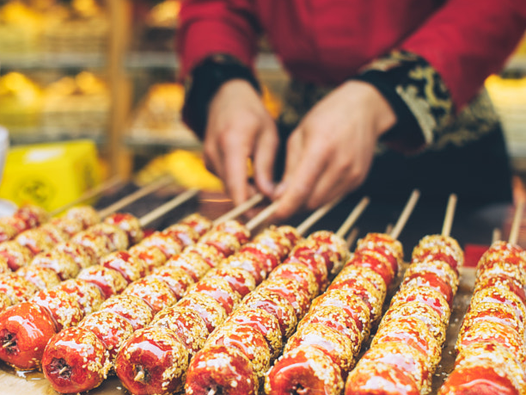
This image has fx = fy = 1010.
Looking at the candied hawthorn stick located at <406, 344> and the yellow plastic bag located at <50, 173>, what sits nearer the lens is the candied hawthorn stick.
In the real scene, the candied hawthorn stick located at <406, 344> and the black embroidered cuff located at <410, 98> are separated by 33 centimetres, point to point.
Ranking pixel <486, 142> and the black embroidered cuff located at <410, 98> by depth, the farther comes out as pixel <486, 142>.
